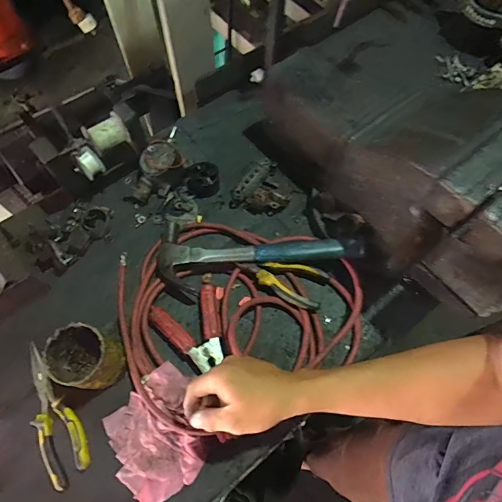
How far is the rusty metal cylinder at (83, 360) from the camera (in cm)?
52.6
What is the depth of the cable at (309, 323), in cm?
59.8
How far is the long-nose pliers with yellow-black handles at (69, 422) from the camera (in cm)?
54.2
